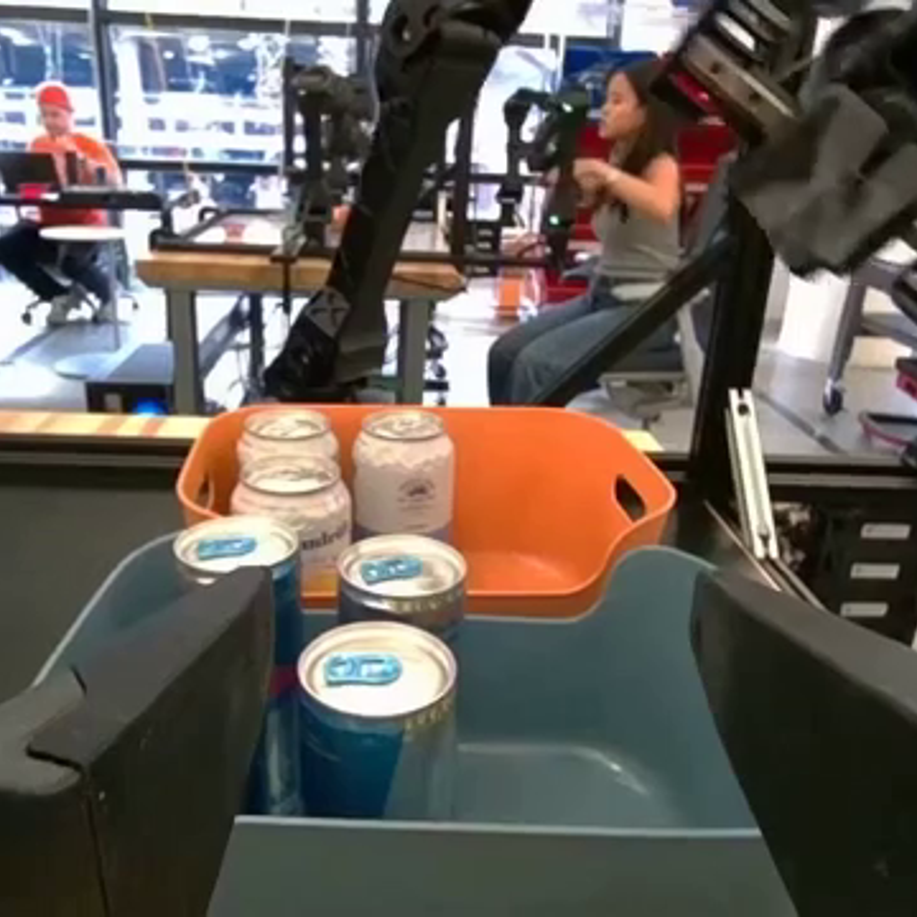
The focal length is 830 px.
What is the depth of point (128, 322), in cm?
402.4
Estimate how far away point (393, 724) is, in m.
0.259
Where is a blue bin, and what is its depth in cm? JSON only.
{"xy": [582, 711], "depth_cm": 43.2}
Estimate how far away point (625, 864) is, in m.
0.245
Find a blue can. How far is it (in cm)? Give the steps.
Pixel: (378, 666)
Edge pixels: (304, 720), (454, 720)
Size in pixels = 454 - 304 = 150 px
Physical size ≈ 4.9 cm
Distance = focal length × physical size / size in pixels = 830 × 4.9 / 150 = 27.1 cm
